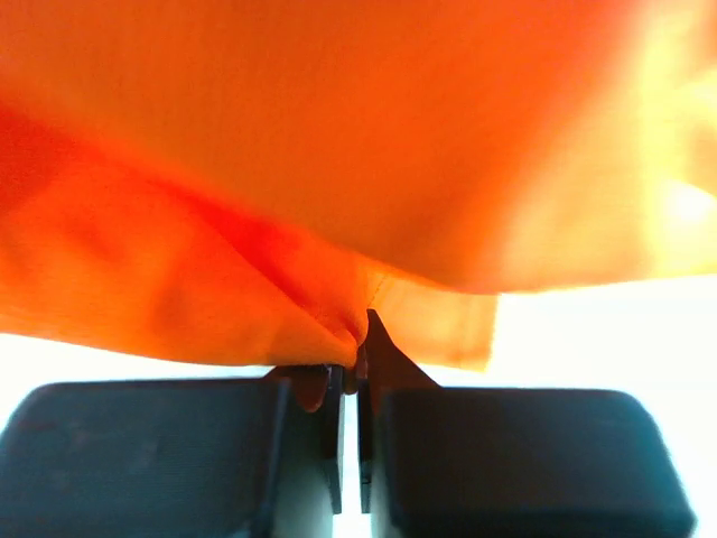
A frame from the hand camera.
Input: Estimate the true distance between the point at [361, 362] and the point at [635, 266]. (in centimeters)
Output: Around 13.8 centimeters
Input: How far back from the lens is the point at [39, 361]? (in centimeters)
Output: Around 15.2 centimeters
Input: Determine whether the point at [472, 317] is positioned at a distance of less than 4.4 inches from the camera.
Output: No
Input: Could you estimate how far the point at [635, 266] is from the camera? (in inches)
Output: Around 7.3 inches
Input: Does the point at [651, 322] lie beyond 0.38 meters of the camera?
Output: No
